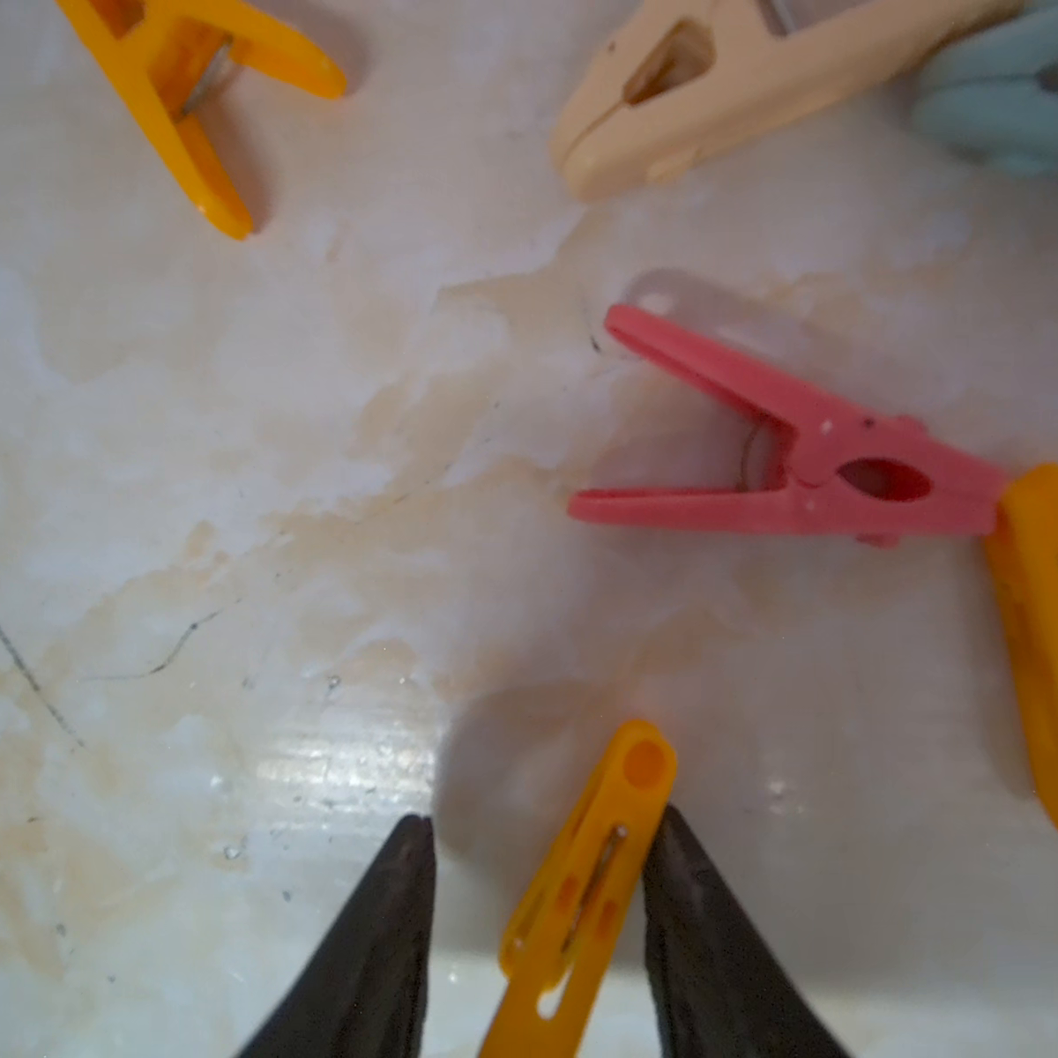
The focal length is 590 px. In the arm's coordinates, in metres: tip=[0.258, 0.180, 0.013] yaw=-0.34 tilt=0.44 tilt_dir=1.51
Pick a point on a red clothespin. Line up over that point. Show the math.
Red clothespin: pixel (862, 479)
Spot straight below the gripper: (547, 855)
Offset right in the picture ~ 0.045 m
Offset up in the picture ~ 0.056 m
Picture right, in the arm's axes = (cos(yaw), sin(yaw)) = (cos(-0.34), sin(-0.34)) = (0.943, -0.333)
Picture up, in the arm's axes = (-sin(yaw), cos(yaw)) = (0.333, 0.943)
Move = offset right * picture right + offset up * picture up = 0.045 * (0.943, -0.333) + 0.056 * (0.333, 0.943) = (0.061, 0.038) m
Target = tip + move = (0.258, 0.180) + (0.061, 0.038) = (0.319, 0.218) m
Distance to move = sqrt(0.061**2 + 0.038**2) = 0.072 m
Lined up already (within 0.02 m)? 0.072 >= 0.02, so no
